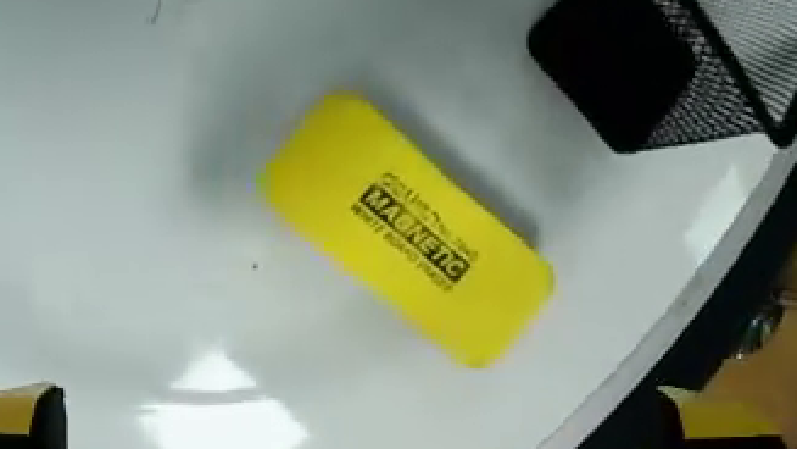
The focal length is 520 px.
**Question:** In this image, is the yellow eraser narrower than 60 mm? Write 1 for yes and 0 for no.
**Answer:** 1

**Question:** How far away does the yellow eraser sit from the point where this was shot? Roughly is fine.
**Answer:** 176 mm

